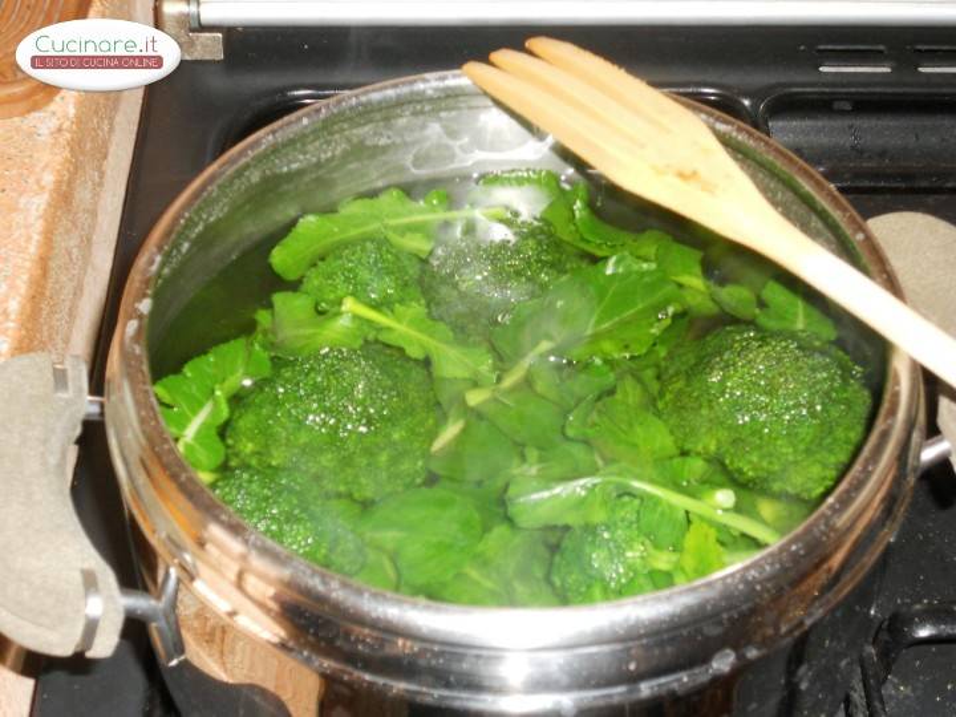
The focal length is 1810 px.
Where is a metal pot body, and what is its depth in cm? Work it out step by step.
Position in the image: (445, 631)
Opposite edges: (133, 272), (863, 637)
Span in the image = √((863 − 133)² + (637 − 272)²) = 816 px
True span ≈ 21.6 cm
Distance = focal length × true span / span in the image = 1810 × 21.6 / 816 = 47.9 cm
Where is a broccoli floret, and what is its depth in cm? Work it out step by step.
Position in the image: (340, 421)
Opposite edges: (226, 429), (436, 418)
Span in the image = √((436 − 226)² + (429 − 418)²) = 210 px
True span ≈ 6.4 cm
Distance = focal length × true span / span in the image = 1810 × 6.4 / 210 = 55.2 cm
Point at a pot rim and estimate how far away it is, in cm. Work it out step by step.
Position in the image: (452, 615)
Opposite edges: (106, 416), (883, 489)
Span in the image = √((883 − 106)² + (489 − 416)²) = 780 px
True span ≈ 20.2 cm
Distance = focal length × true span / span in the image = 1810 × 20.2 / 780 = 46.9 cm
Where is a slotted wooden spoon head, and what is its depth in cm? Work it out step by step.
Position in the image: (634, 138)
Opposite edges: (493, 53), (777, 218)
Span in the image = √((777 − 493)² + (218 − 53)²) = 328 px
True span ≈ 10.2 cm
Distance = focal length × true span / span in the image = 1810 × 10.2 / 328 = 56.3 cm
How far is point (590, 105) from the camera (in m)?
0.571
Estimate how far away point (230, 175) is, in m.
0.547
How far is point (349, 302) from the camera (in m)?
0.594
